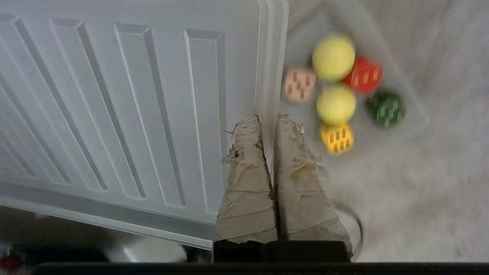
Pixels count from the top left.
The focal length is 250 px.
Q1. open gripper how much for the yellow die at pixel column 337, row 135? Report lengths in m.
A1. approx. 0.054 meters

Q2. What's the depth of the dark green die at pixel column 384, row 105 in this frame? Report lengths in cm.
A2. approx. 39.0 centimeters

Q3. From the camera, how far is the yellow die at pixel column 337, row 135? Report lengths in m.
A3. approx. 0.414 meters

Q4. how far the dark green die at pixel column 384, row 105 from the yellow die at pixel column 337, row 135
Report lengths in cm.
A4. approx. 8.6 centimeters

